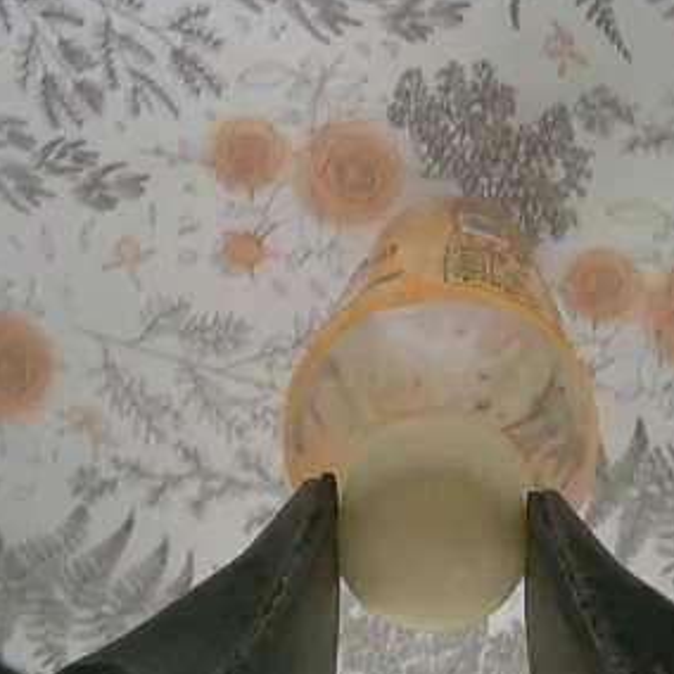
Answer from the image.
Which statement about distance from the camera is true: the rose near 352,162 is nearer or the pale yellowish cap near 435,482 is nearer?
the pale yellowish cap is nearer
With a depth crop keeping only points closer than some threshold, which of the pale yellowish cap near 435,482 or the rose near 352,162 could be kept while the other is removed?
the pale yellowish cap
